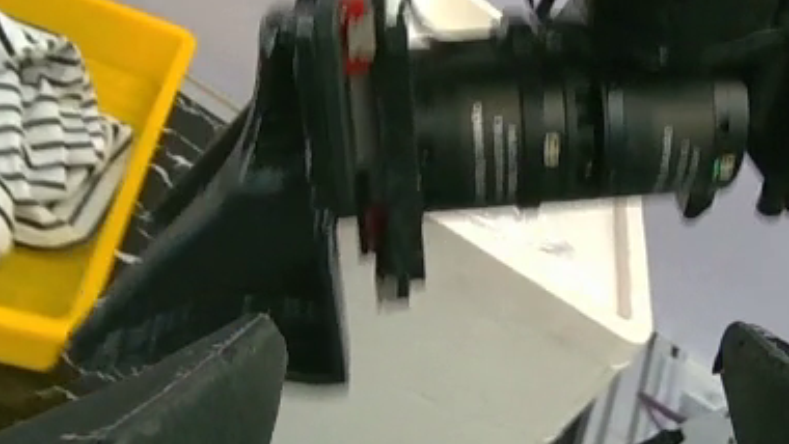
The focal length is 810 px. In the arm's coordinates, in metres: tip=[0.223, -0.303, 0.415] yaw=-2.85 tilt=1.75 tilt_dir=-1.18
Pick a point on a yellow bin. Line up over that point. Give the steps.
Yellow bin: pixel (17, 316)
Going straight down, the gripper lands: below the picture
Error right in the picture: about -0.151 m
Error up in the picture: about 0.238 m
Picture right, in the arm's axes = (cos(yaw), sin(yaw)) = (cos(-2.85), sin(-2.85)) = (-0.958, -0.287)
Picture up, in the arm's axes = (-sin(yaw), cos(yaw)) = (0.287, -0.958)
Move = error right * picture right + error up * picture up = -0.151 * (-0.958, -0.287) + 0.238 * (0.287, -0.958) = (0.213, -0.185) m
New position = tip + move = (0.223, -0.303) + (0.213, -0.185) = (0.436, -0.488) m
Distance to move = sqrt(0.213^2 + (-0.185)^2) = 0.282 m
Already lined up (within 0.02 m)? 0.282 >= 0.02, so no
